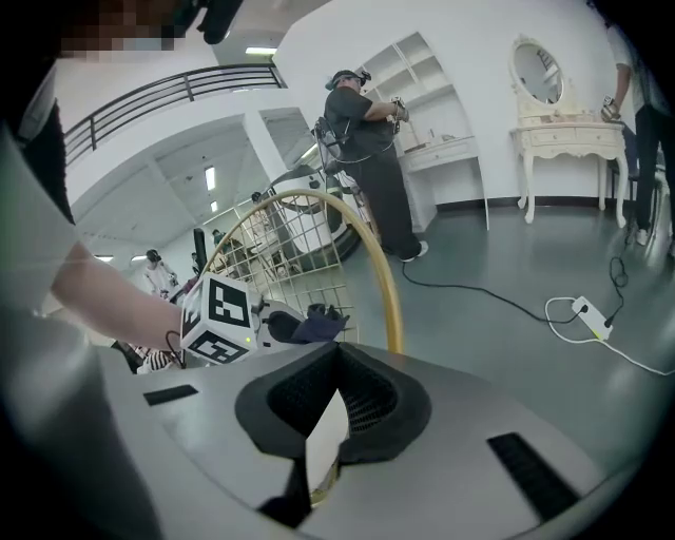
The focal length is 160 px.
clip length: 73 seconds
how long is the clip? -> the clip is 73 seconds long.
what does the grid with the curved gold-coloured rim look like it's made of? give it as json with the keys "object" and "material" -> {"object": "grid with curved rim", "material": "metal"}
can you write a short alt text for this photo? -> a fisheye view of a white-walled room where people wearing head-mounted gear work near pale furniture.
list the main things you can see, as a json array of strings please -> ["person in dark clothes", "oval mirror", "white table with curved legs", "white shelves", "power strip", "cables", "wire grid with a gold-coloured rim", "cube with black and white markers", "black railing"]
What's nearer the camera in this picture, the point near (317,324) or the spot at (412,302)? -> point near (317,324)
